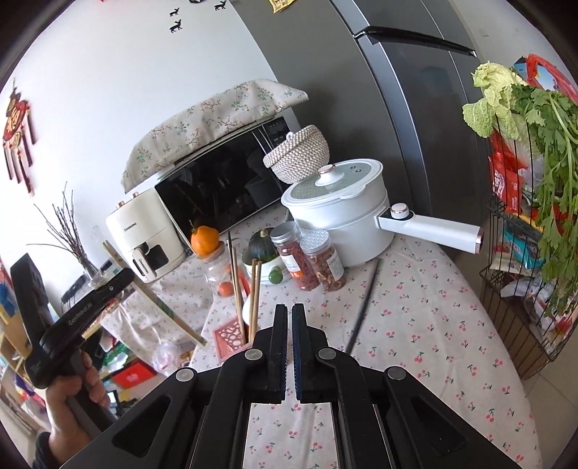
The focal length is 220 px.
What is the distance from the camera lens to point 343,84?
0.506 meters

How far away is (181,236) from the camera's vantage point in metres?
0.718

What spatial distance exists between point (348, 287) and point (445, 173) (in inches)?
17.88

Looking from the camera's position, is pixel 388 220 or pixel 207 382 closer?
pixel 207 382

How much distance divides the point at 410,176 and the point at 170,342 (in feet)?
3.103

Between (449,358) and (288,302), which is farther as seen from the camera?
(288,302)

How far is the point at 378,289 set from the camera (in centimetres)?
39.7

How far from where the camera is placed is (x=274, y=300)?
0.499m

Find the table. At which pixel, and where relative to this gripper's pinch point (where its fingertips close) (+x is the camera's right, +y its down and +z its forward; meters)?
[415,325], offset (0.197, 0.076, 0.171)

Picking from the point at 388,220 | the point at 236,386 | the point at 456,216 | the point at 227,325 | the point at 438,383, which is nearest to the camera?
the point at 236,386

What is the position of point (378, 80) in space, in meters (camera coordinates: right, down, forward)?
(0.220, -0.435, 0.401)

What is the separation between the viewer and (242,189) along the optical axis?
642 mm

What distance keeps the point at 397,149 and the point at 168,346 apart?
96.7 centimetres

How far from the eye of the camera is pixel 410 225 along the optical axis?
0.342m

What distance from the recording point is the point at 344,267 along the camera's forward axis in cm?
48.9

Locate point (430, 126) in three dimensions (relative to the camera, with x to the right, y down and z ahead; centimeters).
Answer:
(36.5, -33.3, 42.8)

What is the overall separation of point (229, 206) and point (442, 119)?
0.692 metres

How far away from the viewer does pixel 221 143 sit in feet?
1.835
